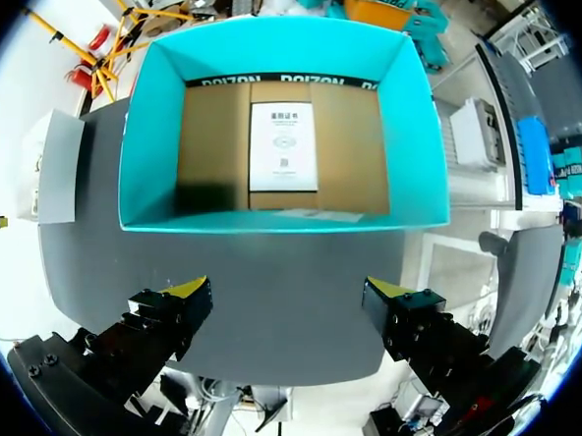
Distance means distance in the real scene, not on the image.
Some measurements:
Measure the straight-line distance from pixel [130, 291] to pixel [445, 122].
175 centimeters.
Find the depth of pixel [258, 378].
37 centimeters.
I want to know how far pixel [130, 291] is from the camera.
35 centimeters.
Let me know the depth of pixel [445, 122].
99 centimeters.
How much distance separates the camera from pixel [235, 64]?
28 centimeters.
i need the depth for pixel [327, 82]
33 centimeters.
Work out how far pixel [154, 80] is from the camera's viewpoint.
21 centimeters.
